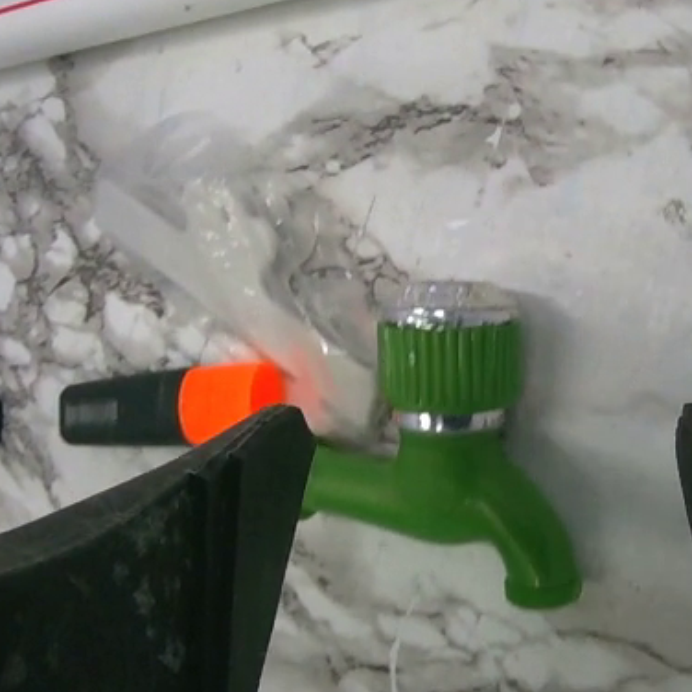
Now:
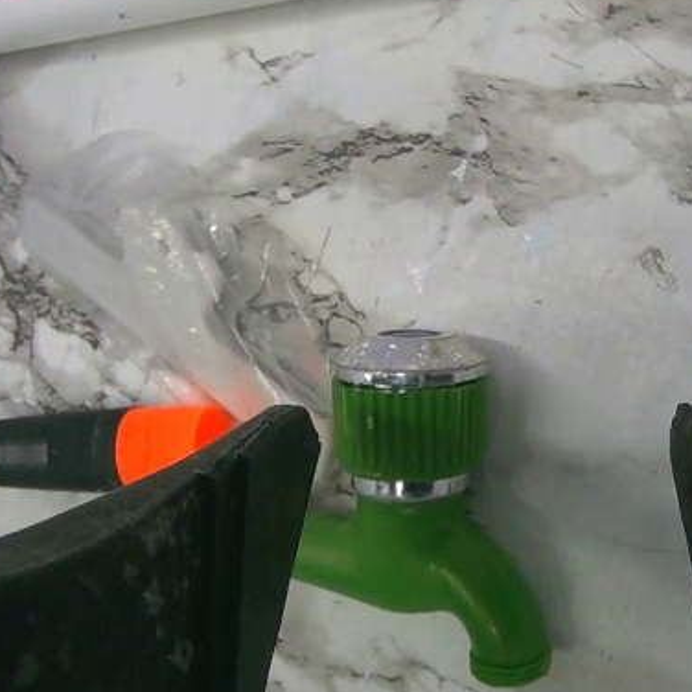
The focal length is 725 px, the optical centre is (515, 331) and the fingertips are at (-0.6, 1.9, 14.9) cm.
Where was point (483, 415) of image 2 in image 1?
[516, 355]
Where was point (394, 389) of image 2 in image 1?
[434, 327]
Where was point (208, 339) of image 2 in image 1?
[265, 300]
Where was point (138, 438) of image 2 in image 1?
[199, 396]
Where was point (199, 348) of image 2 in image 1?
[256, 310]
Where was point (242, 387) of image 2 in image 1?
[295, 344]
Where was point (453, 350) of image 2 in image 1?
[488, 294]
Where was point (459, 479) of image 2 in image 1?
[495, 414]
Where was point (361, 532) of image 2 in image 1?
[404, 468]
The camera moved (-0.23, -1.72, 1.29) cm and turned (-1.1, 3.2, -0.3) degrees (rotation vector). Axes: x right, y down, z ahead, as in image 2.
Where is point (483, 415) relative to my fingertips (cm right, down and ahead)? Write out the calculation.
Match in image 1: (516, 355)
Lens distortion: small
Without the rotation = (516, 355) rotated by (1.1, -3.2, 0.3) degrees = (475, 341)
Parallax in y = 341 - 415 = -74 px
Pixels from centre = 341 - 331 = 10 px
Depth = (focal length * move down - pixels from centre * move ahead) / parallax = (725 * (-1.72) - 10 * 1.29) / (-74) = (-1247 - 12.9) / (-74) = -1259.9 / (-74) = 17.0 cm
Right of the camera = (x - centre x) * depth / focal length = (483 - 515) * 17.0 / 725 = -0.8 cm
Down from the camera = (y - centre y) * depth / focal length = (415 - 331) * 17.0 / 725 = 2.0 cm
From the fingertips = (right, down, depth) - fingertips = (-0.8, 2.0, 17.0) - (-0.6, 1.9, 14.9) = (-0.2, 0.1, 2.1) cm
If I closed now, would that point be between the fingertips? maybe
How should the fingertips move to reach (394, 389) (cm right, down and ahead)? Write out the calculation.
Match in image 1: (434, 327)
Lens distortion: small
Without the rotation = (434, 327) rotated by (1.1, -3.2, 0.3) degrees = (393, 312)
Parallax in y = 312 - 389 = -77 px
Pixels from centre = 312 - 331 = -19 px
Depth = (focal length * move down - pixels from centre * move ahead) / parallax = (725 * (-1.72) - (-19) * 1.29) / (-77) = (-1247 - (-24.51)) / (-77) = -1222.49 / (-77) = 15.9 cm
Right of the camera = (x - centre x) * depth / focal length = (394 - 515) * 15.9 / 725 = -2.7 cm
Down from the camera = (y - centre y) * depth / focal length = (389 - 331) * 15.9 / 725 = 1.3 cm
From the fingertips = (right, down, depth) - fingertips = (-2.7, 1.3, 15.9) - (-0.6, 1.9, 14.9) = (-2.1, -0.6, 1.0) cm
If I closed now, would that point be between the fingertips? maybe
